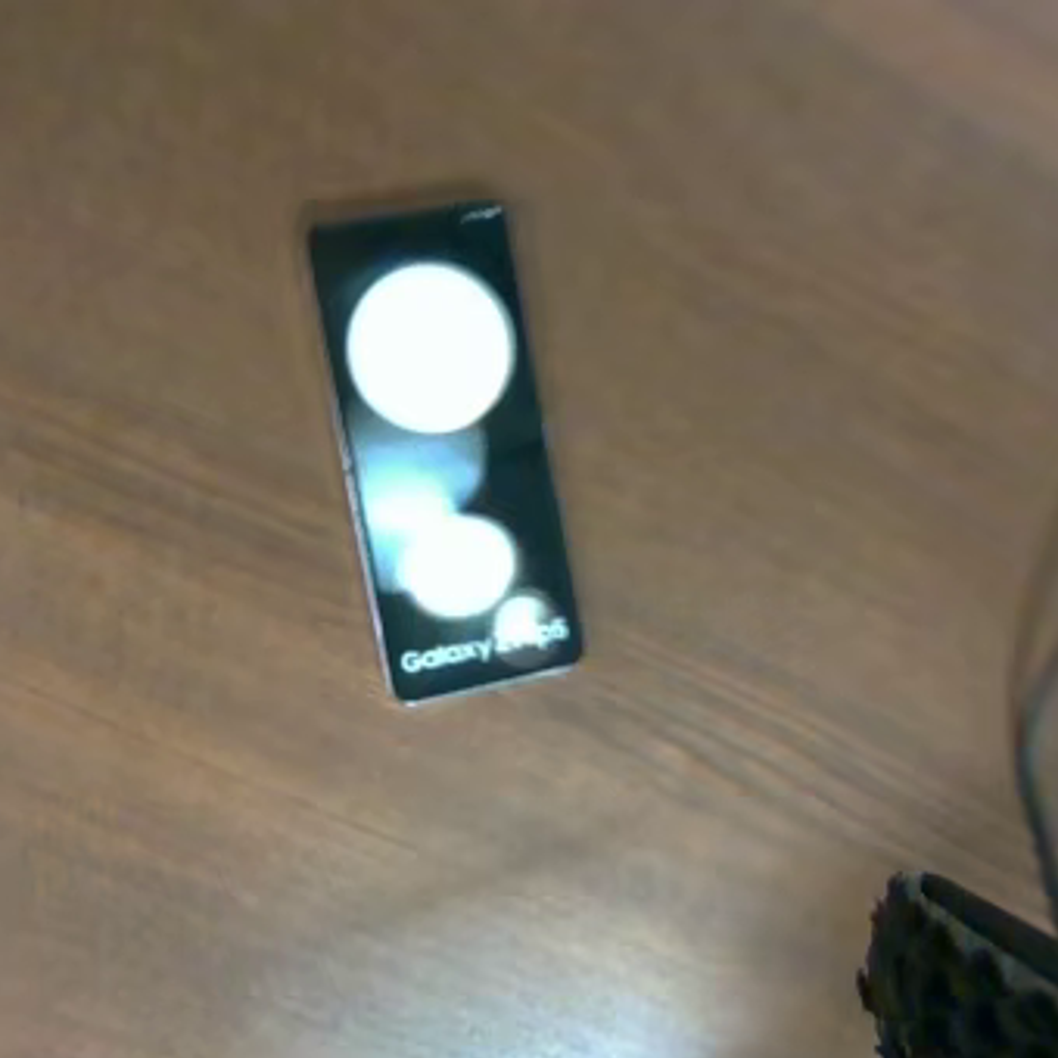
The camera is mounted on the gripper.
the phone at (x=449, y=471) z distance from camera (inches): 13.6
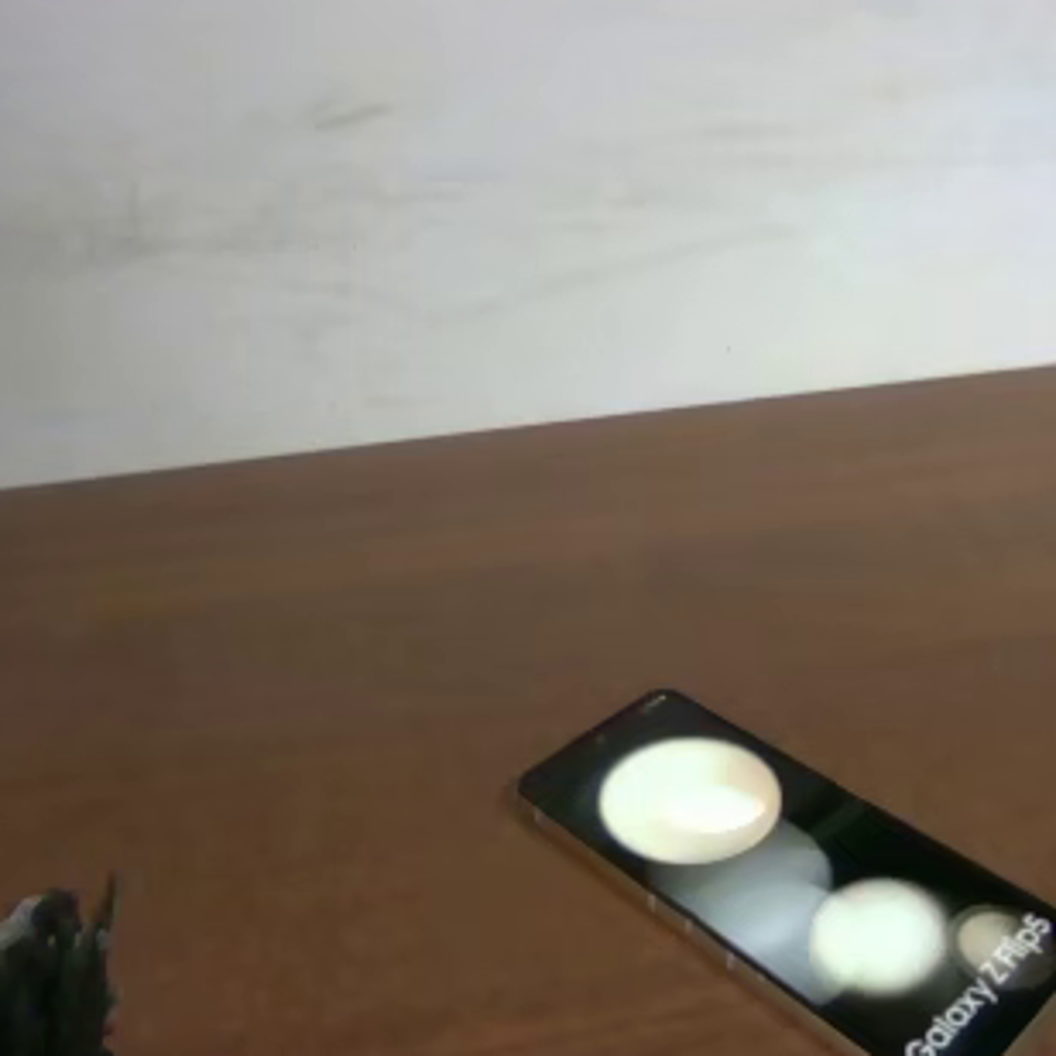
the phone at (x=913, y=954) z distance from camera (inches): 11.6
